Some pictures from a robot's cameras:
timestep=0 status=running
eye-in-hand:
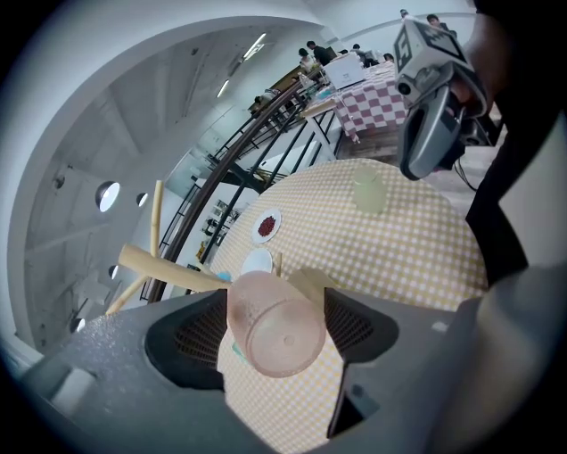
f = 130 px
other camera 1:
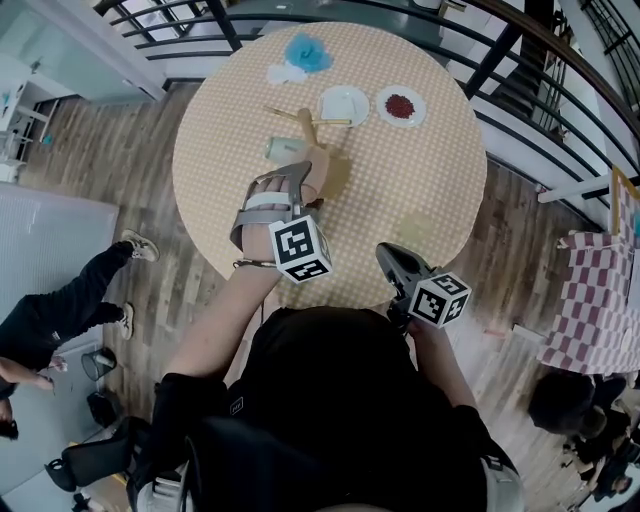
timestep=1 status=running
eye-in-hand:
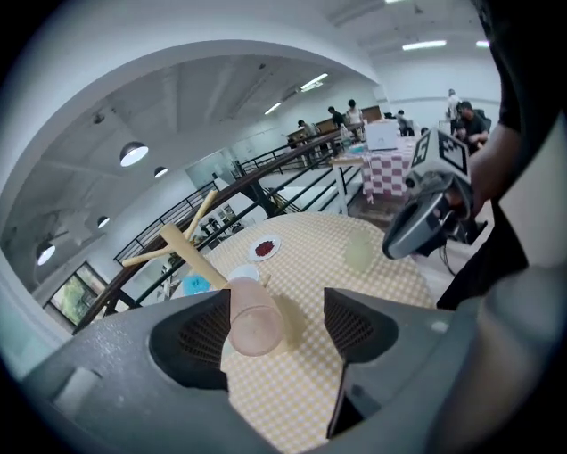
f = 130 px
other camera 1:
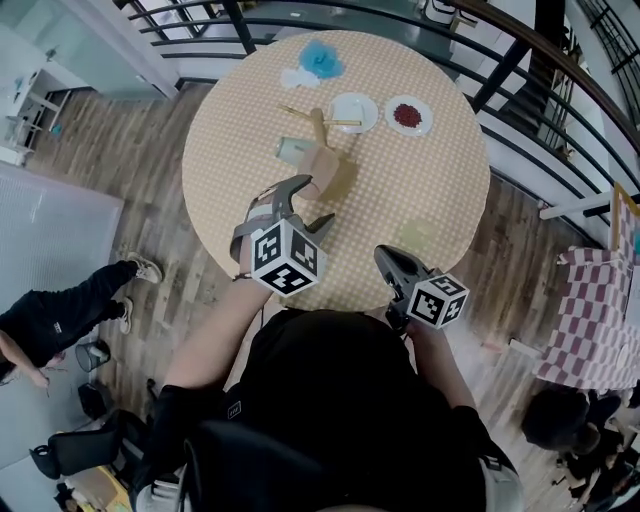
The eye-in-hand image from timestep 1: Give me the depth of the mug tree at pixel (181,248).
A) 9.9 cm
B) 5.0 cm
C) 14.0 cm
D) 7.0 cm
C
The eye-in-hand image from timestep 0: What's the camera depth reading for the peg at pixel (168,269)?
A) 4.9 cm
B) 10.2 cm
B
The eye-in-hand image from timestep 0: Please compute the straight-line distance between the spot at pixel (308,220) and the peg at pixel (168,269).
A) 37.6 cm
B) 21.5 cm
A
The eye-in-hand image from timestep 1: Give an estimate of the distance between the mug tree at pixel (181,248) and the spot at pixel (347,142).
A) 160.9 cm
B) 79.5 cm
A
